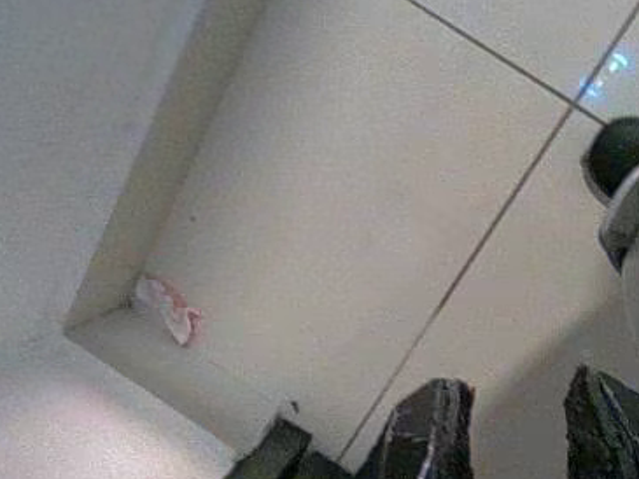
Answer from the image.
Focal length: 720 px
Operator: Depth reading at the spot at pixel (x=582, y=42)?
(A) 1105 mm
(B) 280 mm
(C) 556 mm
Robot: C
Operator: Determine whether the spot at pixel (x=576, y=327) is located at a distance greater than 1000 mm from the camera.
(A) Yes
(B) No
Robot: B
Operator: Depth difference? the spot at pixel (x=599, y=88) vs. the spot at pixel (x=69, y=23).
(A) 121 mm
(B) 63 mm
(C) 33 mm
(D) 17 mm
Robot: A
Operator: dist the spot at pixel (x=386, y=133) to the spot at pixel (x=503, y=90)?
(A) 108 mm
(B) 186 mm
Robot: A
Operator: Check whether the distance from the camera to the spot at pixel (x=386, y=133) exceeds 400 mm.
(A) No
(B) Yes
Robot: B
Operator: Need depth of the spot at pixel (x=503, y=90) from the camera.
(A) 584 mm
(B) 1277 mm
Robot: A
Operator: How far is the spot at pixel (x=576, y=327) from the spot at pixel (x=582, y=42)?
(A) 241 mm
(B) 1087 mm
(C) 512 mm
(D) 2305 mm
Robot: A
